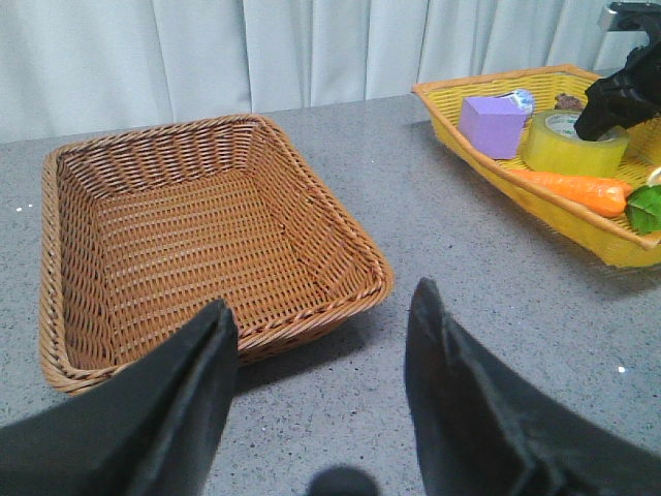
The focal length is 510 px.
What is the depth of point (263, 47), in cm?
71.6
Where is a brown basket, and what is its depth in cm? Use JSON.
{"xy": [207, 238], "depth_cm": 50.2}
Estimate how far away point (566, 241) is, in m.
0.520
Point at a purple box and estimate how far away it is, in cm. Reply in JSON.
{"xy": [493, 126], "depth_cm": 61.3}
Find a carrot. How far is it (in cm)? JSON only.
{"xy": [567, 187], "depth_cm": 53.4}
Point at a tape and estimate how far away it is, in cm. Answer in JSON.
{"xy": [574, 146], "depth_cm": 57.5}
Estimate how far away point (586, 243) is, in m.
0.468
